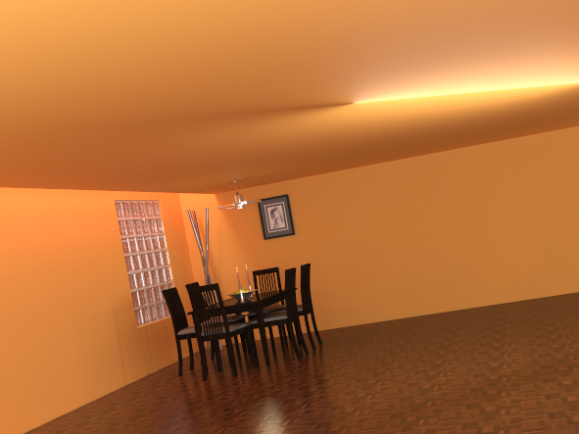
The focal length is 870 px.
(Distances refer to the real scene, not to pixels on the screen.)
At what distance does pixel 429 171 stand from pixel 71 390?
441 cm

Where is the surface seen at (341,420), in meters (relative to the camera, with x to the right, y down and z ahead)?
(0.29, 1.14, 4.80)

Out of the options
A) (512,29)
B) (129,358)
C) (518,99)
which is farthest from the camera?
(129,358)

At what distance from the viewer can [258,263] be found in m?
9.84

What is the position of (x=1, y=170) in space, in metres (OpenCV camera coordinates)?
(-1.64, -0.26, 5.09)

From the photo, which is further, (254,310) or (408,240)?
(408,240)

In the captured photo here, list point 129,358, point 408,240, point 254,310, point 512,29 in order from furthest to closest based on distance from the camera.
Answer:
1. point 408,240
2. point 129,358
3. point 254,310
4. point 512,29

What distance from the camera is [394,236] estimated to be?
9.44m

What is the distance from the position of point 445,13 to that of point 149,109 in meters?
1.48

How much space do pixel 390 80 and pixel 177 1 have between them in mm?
1979

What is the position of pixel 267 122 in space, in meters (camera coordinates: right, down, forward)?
(-0.12, -0.52, 4.92)

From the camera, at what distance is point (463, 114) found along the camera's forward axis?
6098 millimetres

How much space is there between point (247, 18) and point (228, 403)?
390 cm

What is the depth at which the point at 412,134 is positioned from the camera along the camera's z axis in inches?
274

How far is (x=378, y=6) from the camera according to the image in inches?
108

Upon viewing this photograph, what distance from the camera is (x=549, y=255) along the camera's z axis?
9.03 m

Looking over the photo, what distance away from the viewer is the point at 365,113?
17.0ft

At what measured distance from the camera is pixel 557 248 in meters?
9.01

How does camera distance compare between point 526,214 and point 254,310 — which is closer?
point 254,310

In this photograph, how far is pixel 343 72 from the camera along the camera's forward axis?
378 centimetres

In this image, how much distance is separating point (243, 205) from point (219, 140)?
125 inches

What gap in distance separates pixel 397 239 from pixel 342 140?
10.3 feet

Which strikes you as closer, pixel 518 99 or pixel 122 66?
pixel 122 66
